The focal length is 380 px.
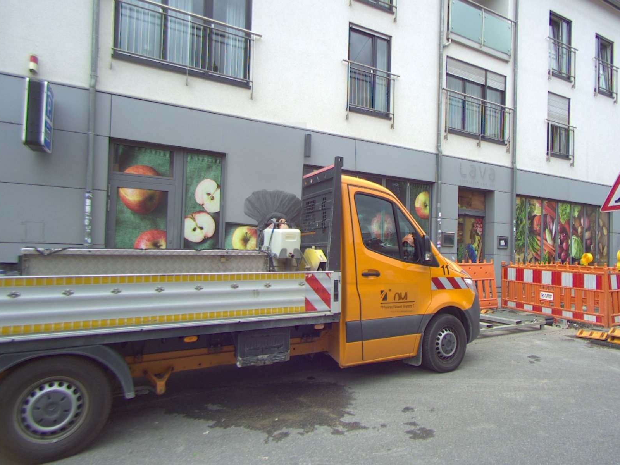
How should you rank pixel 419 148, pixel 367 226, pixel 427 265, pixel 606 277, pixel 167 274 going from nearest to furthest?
pixel 167 274
pixel 367 226
pixel 427 265
pixel 606 277
pixel 419 148

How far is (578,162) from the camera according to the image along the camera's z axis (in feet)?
45.7

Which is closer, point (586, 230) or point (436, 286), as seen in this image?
point (436, 286)

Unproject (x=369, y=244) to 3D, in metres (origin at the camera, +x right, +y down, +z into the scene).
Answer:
(0.65, 0.12, 4.07)

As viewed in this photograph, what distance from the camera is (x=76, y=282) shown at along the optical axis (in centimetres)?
281

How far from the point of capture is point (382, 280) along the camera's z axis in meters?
4.14

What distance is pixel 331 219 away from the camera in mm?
3907

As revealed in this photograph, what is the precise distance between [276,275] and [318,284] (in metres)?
0.47

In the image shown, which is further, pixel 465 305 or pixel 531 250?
pixel 531 250

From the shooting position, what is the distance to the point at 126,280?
2.96m

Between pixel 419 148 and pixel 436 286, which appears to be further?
pixel 419 148

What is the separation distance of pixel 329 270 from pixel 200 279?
122 centimetres

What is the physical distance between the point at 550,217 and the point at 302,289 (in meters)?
12.9

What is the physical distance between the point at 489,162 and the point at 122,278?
11.5 m

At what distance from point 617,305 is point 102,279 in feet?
26.0

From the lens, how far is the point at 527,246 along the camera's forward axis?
12.7 m

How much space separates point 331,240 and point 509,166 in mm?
10499

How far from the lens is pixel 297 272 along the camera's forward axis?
3.62 meters

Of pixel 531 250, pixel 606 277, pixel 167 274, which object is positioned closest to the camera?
pixel 167 274

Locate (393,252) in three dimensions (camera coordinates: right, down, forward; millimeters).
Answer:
(921, 213, 4159)

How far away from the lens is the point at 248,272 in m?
3.40

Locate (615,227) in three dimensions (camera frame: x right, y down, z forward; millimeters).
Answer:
(12263, -204, 14790)

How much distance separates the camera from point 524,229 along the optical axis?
41.4ft
